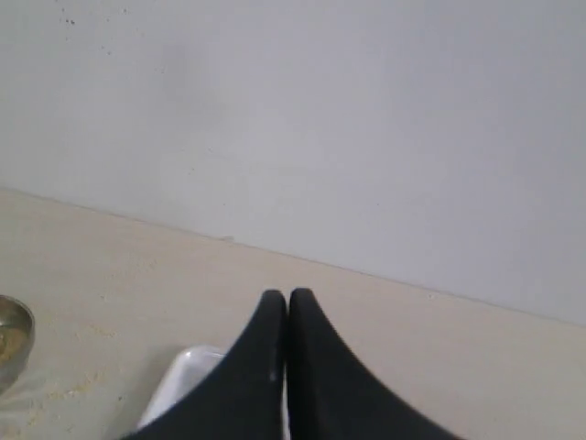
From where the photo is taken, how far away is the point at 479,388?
55.1 cm

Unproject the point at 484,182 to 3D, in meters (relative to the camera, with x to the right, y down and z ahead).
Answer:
(0.276, -0.027, 0.647)

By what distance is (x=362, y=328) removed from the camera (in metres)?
0.62

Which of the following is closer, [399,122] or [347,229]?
[399,122]

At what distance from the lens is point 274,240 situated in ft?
2.50

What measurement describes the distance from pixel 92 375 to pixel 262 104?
41.5cm

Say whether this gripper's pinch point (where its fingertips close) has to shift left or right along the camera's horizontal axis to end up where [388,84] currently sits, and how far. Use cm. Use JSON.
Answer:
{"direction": "right", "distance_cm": 13.5}

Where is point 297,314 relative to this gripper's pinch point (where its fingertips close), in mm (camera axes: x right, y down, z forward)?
(2, -7, -20)

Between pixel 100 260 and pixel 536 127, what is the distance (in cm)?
64.0

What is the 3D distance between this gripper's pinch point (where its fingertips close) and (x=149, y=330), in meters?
0.48

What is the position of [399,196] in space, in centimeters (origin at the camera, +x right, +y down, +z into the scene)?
(16.4, -0.8, 68.3)

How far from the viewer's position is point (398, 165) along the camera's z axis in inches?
26.15

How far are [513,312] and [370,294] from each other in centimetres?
22.7

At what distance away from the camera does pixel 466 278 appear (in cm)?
71.3

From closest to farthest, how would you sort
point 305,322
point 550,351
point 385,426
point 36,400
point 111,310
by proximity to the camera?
point 385,426 → point 305,322 → point 36,400 → point 111,310 → point 550,351

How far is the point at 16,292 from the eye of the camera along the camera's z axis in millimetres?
584

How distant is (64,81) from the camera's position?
0.73 m

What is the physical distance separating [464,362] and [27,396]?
1.654 ft

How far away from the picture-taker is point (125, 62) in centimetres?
69.7

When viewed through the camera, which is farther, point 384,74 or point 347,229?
point 347,229

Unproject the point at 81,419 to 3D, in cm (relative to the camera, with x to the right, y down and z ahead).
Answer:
(-19.8, 20.7, 43.2)

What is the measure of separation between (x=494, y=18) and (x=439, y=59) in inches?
3.04

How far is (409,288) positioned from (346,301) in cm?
12.3

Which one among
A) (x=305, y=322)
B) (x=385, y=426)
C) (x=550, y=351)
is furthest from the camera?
(x=550, y=351)

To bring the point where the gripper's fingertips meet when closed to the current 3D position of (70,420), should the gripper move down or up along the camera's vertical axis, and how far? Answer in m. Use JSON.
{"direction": "down", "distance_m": 0.174}

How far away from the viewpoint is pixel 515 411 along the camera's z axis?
1.724 ft

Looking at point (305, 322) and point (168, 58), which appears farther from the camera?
point (168, 58)
